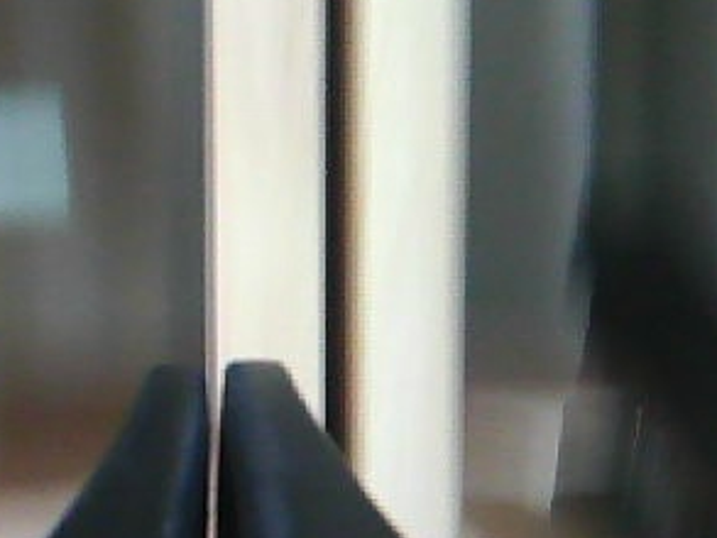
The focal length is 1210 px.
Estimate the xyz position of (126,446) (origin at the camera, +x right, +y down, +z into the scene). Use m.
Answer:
(-0.018, 0.014, 0.096)

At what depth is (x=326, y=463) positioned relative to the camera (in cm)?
9.5

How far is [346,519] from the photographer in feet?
0.28

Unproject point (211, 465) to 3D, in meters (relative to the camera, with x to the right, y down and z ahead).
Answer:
(-0.012, 0.016, 0.099)

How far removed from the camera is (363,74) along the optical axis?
0.703ft

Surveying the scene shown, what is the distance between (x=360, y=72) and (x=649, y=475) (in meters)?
0.19

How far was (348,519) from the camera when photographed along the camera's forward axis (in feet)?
0.28

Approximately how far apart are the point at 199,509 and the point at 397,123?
13.4cm

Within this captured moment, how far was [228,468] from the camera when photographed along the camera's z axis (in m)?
0.10

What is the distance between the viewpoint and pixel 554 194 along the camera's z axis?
24.72 inches

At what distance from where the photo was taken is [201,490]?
96 mm

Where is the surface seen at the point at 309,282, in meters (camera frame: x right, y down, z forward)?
(-0.009, 0.003, 0.224)

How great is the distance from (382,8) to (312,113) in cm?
2.2

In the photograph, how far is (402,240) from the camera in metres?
0.22

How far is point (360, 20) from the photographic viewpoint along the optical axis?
0.700ft
